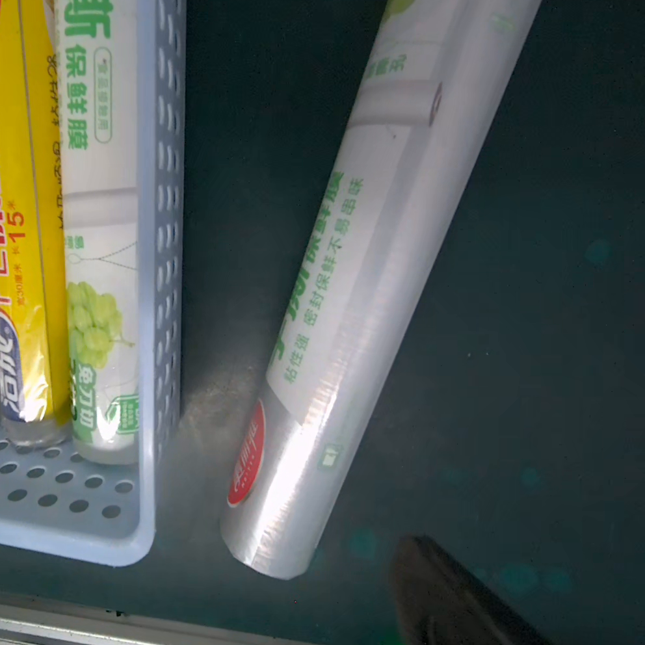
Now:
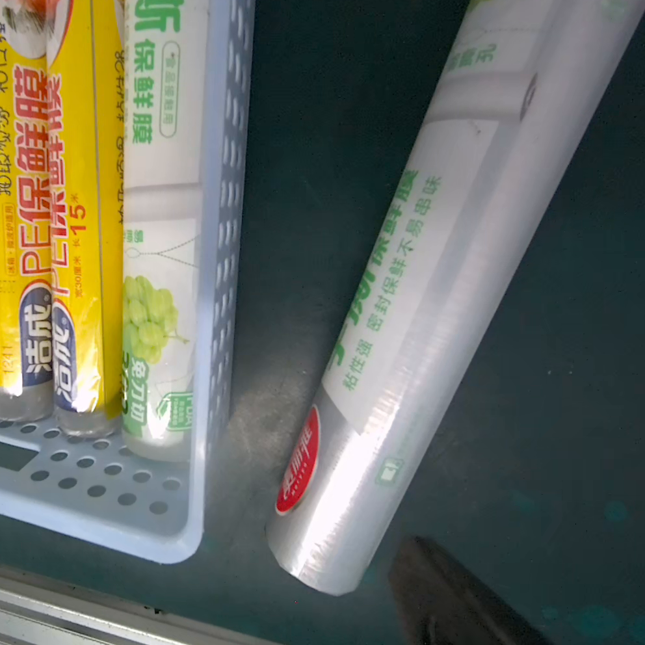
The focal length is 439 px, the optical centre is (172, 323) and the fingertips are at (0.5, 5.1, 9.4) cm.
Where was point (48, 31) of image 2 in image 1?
out of view
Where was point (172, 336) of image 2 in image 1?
[118, 340]
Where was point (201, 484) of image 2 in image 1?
[151, 484]
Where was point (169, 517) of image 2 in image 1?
[122, 520]
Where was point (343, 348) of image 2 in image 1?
[283, 343]
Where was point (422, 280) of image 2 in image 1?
[351, 276]
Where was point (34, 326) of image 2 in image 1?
out of view
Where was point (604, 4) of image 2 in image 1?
[495, 21]
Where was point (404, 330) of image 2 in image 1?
[337, 323]
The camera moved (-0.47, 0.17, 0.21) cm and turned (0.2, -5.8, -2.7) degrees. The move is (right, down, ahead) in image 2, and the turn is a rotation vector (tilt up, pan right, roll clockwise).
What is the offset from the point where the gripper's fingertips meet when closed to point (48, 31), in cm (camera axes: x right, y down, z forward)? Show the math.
Same point in image 1: out of view, so can't triangulate
Depth by eye ~ 18.6 cm
Right of the camera ~ -5.3 cm
Down from the camera ~ -11.6 cm
Offset = (right, down, depth) - fingertips = (-5.3, -11.6, 18.6) - (0.5, 5.1, 9.4) = (-5.8, -16.7, 9.2) cm
Is that point where the fingertips would close? no
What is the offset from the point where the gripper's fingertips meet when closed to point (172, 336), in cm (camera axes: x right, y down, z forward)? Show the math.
Same point in image 1: (118, 340)
Lens distortion: small, but non-square pixels can throw off triangulation
Depth by eye ~ 18.7 cm
Right of the camera = (x - centre x) * depth / focal length = (172 - 172) * 18.7 / 439 = 0.0 cm
Down from the camera = (y - centre y) * depth / focal length = (336 - 323) * 18.7 / 439 = 0.6 cm
Offset = (right, down, depth) - fingertips = (0.0, 0.6, 18.7) - (0.5, 5.1, 9.4) = (-0.5, -4.5, 9.3) cm
Is that point where the fingertips would close? no
